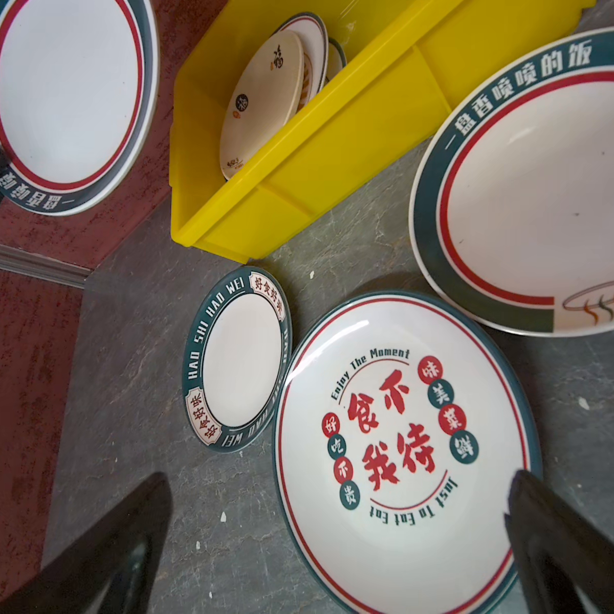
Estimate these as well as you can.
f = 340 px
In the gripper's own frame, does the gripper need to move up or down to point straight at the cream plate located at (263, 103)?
up
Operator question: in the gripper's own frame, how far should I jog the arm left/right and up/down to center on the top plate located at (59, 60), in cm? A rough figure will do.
19 centimetres left, then 12 centimetres up
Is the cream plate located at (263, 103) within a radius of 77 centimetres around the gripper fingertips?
yes
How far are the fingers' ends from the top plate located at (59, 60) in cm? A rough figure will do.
~30 centimetres
